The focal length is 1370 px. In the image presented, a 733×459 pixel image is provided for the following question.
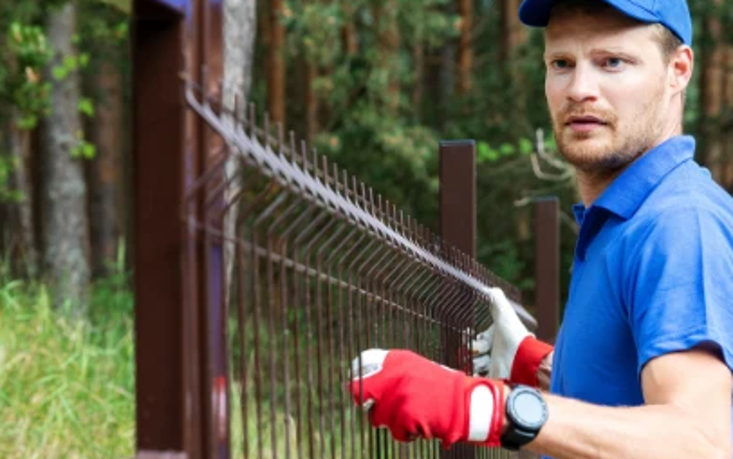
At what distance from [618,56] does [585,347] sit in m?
0.55

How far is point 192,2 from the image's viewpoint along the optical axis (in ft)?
5.63

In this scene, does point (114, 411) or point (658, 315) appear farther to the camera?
point (114, 411)

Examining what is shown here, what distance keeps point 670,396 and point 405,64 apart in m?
12.9

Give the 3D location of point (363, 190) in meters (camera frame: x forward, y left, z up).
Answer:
(2.45, 0.01, 0.07)

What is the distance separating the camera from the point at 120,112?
23987 millimetres

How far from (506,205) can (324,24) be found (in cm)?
281

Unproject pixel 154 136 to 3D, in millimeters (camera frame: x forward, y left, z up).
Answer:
(1647, 256, 113)

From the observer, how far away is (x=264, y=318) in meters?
2.06

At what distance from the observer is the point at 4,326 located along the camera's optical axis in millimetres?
6692

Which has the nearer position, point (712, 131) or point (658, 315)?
point (658, 315)

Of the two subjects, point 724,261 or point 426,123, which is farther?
point 426,123

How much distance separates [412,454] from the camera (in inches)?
109

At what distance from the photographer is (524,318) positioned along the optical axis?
4664 millimetres

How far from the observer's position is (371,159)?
13942 millimetres

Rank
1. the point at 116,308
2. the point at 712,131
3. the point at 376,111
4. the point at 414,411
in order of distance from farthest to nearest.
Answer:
the point at 712,131
the point at 376,111
the point at 116,308
the point at 414,411

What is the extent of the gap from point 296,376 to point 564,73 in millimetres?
918

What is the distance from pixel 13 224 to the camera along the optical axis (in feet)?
49.5

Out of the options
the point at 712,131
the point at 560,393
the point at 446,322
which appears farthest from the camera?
the point at 712,131

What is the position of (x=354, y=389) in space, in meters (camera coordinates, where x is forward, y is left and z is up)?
(2.09, 0.02, -0.24)

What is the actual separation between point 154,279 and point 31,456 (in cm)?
413

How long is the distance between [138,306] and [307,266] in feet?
1.43

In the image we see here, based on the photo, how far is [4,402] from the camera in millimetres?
5823
